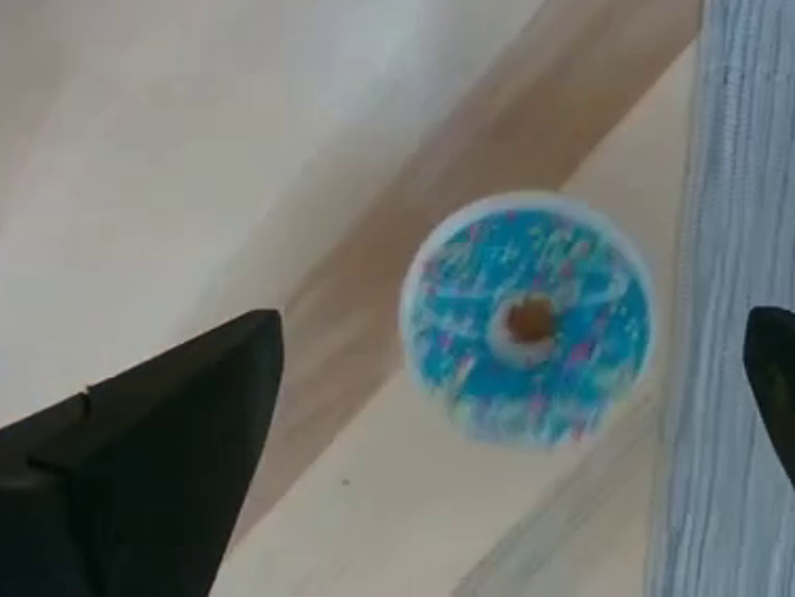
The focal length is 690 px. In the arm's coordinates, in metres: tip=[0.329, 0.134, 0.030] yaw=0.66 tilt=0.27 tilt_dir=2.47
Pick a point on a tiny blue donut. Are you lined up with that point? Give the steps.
Tiny blue donut: at (528, 317)
Where the gripper would land: (519, 313)
Offset right in the image: about 0.002 m
Offset up in the image: about 0.000 m
Image right, in the arm's axes = (cos(yaw), sin(yaw)) = (cos(0.66), sin(0.66)) = (0.790, 0.613)
Image up, in the arm's axes = (-sin(yaw), cos(yaw)) = (-0.613, 0.790)
Move = offset right * image right + offset up * image up = 0.002 * (0.790, 0.613) + 0.000 * (-0.613, 0.790) = (0.002, 0.001) m
Target = tip + move = (0.329, 0.134) + (0.002, 0.001) = (0.331, 0.135) m
Length of the move = sqrt(0.002^2 + 0.001^2) = 0.002 m
Lined up (within 0.02 m)? 0.002 < 0.02, so yes
